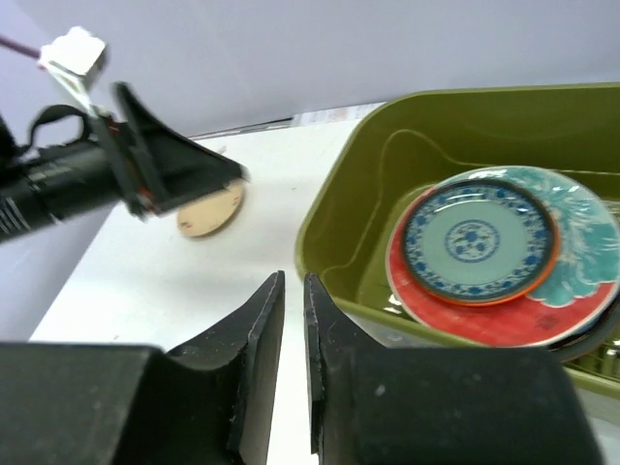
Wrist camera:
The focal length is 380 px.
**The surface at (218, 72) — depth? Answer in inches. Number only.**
31.1

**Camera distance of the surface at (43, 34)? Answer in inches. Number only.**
31.7

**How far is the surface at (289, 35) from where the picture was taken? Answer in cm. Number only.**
67.3

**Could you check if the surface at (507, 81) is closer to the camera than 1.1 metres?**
Yes.

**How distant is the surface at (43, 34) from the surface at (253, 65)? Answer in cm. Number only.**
47.3

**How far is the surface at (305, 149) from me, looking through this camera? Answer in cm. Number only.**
73.7

